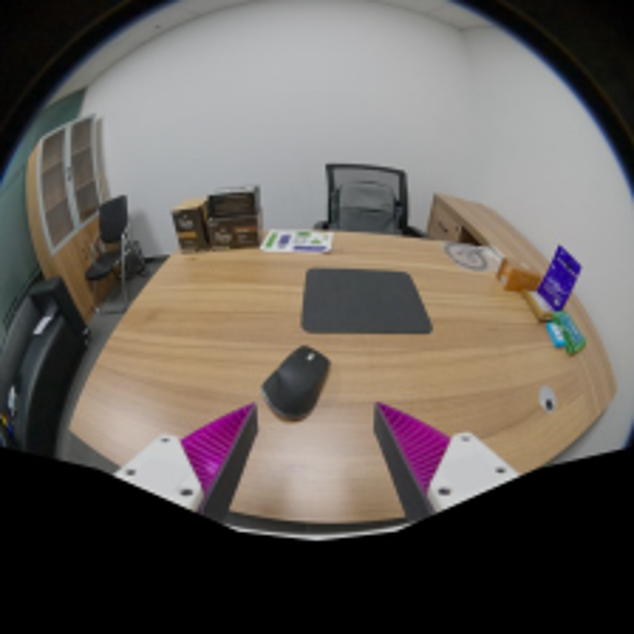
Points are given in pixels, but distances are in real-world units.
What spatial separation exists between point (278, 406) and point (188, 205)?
595 mm

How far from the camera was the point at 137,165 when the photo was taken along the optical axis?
143.3cm

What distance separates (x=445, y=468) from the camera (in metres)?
0.075

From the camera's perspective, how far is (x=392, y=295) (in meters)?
0.520

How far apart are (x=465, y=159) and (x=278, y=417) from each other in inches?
82.38

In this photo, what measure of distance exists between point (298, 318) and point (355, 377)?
6.37 inches

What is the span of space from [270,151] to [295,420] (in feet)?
5.934

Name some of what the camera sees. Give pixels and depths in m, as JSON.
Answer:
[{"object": "desk", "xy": [199, 318], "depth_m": 0.464}]

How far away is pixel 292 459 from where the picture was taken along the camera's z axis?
0.280 m

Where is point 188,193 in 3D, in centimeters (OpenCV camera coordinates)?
(-108.7, -102.8, 169.1)

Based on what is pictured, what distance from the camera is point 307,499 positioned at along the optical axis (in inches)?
9.43

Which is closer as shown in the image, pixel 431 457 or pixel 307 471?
pixel 431 457

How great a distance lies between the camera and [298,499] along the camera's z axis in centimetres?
23.9

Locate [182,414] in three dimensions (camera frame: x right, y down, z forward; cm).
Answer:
(-20.3, 14.9, 31.2)

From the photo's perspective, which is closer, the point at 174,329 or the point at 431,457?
the point at 431,457

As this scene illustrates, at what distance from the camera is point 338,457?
284mm

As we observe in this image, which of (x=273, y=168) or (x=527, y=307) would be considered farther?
(x=273, y=168)

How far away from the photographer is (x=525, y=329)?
0.449 metres
